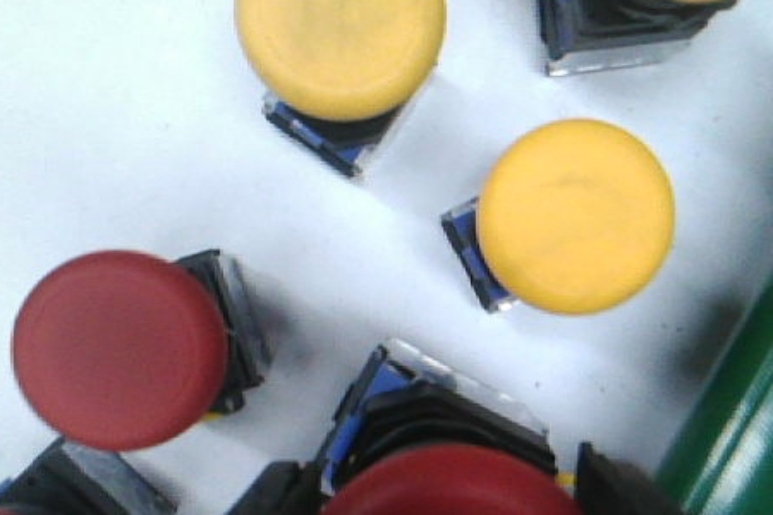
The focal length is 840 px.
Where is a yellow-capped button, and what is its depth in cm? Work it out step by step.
Position in the image: (574, 205)
Endpoints: (532, 305), (620, 130)
Size in pixels = √((620 − 532)² + (305 − 130)²) = 196 px
Physical size ≈ 3.7 cm
Depth = focal length × physical size / size in pixels = 840 × 3.7 / 196 = 15.9 cm
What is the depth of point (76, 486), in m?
0.198
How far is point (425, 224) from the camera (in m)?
0.234
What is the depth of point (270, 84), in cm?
15.7
